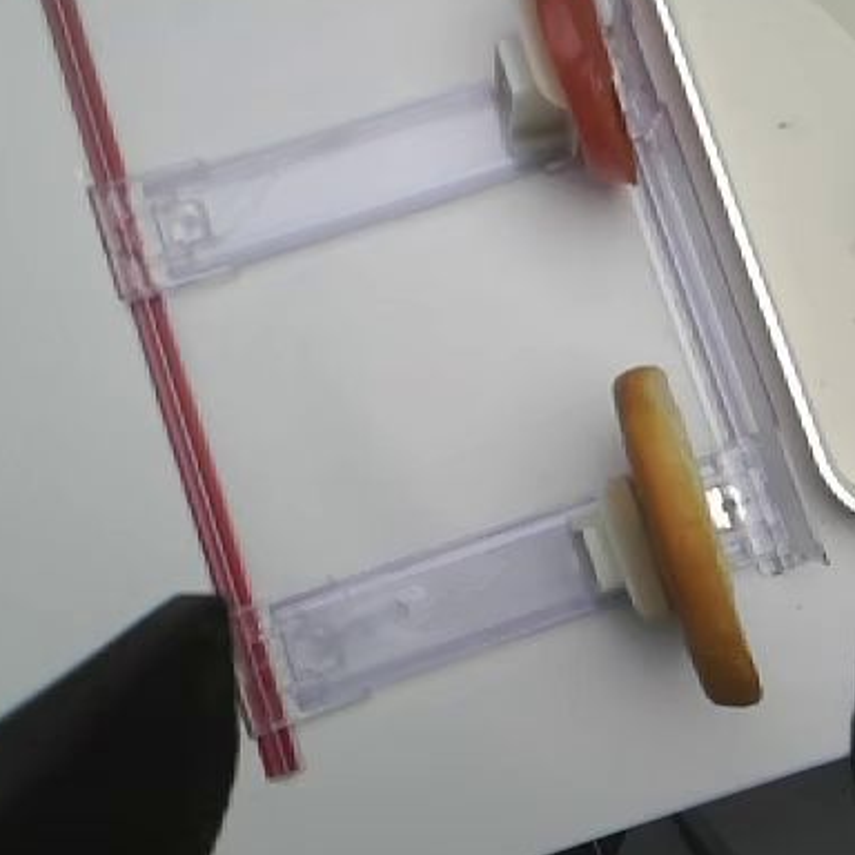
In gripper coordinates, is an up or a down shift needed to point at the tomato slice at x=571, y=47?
up
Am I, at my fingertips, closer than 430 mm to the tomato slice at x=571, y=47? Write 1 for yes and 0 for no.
1
